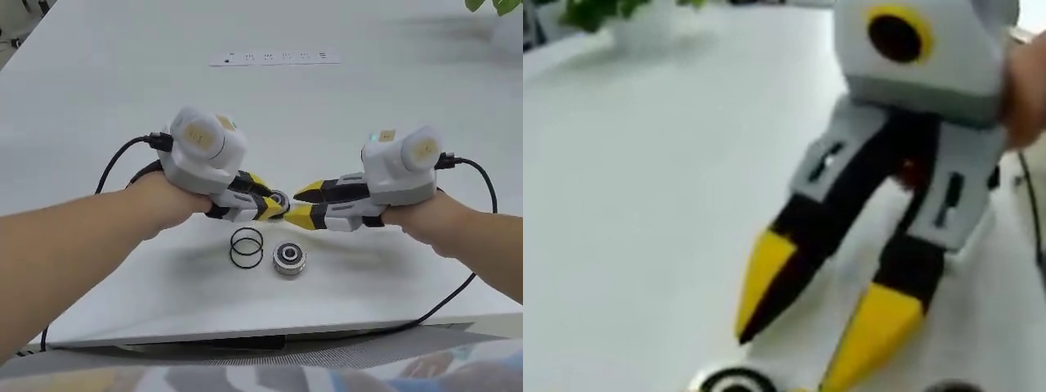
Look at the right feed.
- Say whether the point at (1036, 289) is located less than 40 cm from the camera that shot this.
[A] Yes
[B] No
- A
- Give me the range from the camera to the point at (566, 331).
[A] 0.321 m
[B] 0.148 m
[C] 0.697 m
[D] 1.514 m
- B
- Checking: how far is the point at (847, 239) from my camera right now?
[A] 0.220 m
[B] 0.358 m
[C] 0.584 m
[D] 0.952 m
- A
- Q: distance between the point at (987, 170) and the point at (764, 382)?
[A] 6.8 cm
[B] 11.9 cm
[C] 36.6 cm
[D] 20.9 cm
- B
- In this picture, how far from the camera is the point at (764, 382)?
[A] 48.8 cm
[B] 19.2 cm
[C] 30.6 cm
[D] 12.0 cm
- D
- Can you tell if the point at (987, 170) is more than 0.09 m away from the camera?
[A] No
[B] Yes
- B
